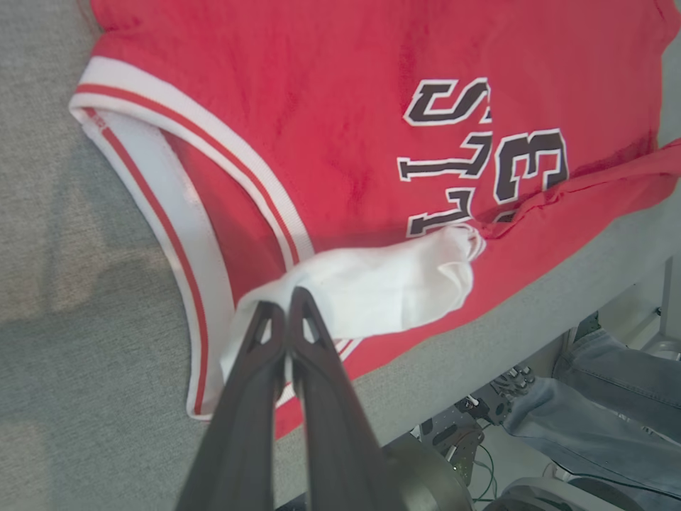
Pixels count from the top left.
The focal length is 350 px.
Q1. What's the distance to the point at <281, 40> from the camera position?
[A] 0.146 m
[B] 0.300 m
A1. [A] 0.146 m

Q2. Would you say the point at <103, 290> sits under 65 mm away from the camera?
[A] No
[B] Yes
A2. [A] No

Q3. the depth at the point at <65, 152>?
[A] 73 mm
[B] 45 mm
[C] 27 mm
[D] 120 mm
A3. [D] 120 mm

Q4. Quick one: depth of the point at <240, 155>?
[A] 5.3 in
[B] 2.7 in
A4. [A] 5.3 in

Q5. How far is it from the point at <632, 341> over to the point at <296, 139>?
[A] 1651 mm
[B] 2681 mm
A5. [A] 1651 mm

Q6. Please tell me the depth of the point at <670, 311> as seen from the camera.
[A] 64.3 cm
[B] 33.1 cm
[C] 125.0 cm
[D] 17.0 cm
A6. [C] 125.0 cm

